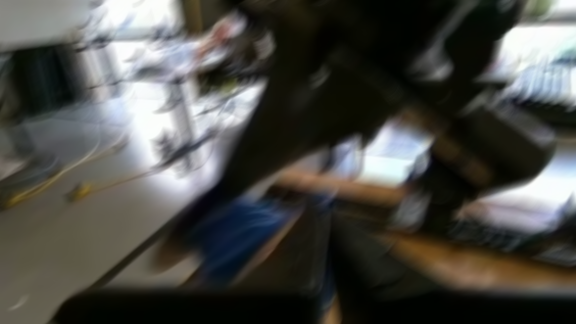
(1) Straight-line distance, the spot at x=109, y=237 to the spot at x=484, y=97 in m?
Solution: 2.38 meters
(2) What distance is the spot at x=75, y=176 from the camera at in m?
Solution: 2.96 meters
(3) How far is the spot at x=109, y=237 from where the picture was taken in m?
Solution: 2.11 meters
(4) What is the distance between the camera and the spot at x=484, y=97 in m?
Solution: 0.15 meters
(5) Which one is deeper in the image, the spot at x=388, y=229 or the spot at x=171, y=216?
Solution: the spot at x=171, y=216
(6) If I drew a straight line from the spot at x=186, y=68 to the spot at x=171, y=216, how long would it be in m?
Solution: 1.12 meters
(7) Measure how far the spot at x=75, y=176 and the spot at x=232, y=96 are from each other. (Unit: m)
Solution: 1.78 meters
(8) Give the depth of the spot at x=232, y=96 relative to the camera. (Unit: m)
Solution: 3.82 meters
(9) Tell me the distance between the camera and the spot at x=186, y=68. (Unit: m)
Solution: 2.53 meters
